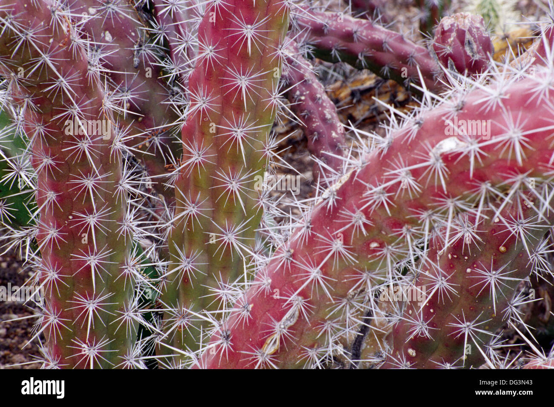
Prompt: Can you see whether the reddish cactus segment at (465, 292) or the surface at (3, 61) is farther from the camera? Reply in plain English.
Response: The reddish cactus segment at (465, 292) sits farther back.

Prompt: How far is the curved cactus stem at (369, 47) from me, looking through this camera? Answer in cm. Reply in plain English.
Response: The curved cactus stem at (369, 47) sits about 65.9 centimeters away.

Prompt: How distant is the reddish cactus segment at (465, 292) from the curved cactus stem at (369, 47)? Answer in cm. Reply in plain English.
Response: It's about 31.2 centimeters.

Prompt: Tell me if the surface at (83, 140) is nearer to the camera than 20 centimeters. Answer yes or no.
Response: No.

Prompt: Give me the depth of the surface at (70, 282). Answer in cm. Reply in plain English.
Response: 42.6 centimeters.

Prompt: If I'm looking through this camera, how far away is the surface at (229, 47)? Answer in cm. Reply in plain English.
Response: 41.7 centimeters, roughly.

